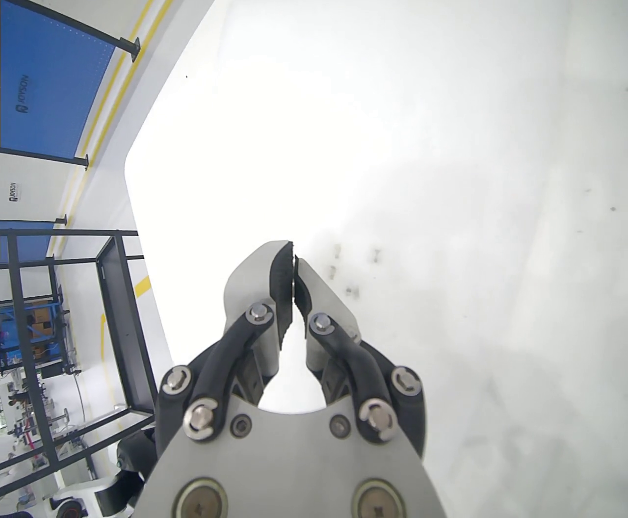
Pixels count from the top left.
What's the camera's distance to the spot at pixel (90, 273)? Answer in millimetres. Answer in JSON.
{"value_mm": 2627}
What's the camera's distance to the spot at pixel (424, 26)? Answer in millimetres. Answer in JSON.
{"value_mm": 135}
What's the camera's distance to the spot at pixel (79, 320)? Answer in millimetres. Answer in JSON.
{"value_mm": 3068}
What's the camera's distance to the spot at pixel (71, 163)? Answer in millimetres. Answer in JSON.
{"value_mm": 2310}
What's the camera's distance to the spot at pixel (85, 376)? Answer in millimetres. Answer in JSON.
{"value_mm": 3155}
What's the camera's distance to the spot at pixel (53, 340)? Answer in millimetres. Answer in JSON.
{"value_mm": 3213}
